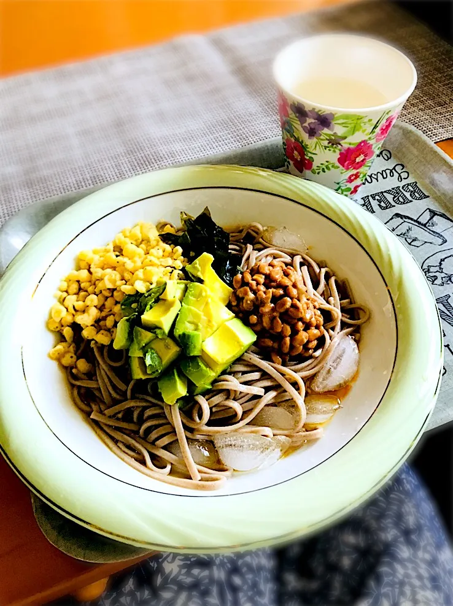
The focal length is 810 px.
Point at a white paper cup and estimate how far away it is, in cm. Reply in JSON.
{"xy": [331, 124], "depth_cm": 41.0}
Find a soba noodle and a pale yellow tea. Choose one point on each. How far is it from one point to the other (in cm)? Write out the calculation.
Soba noodle: at (229, 392), depth ≈ 39.3 cm
Pale yellow tea: at (340, 93), depth ≈ 45.2 cm
Difference in the image plane ≈ 17.3 cm
Depth difference = 45.2 − 39.3 = 5.9 cm
Distance = √(difference in the image plane² + depth difference²) = √(17.3² + 5.9²) = 18.3 cm
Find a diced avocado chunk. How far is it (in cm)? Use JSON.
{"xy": [201, 320], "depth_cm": 38.2}
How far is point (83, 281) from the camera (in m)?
0.407
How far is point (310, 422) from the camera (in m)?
0.379
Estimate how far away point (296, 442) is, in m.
0.372
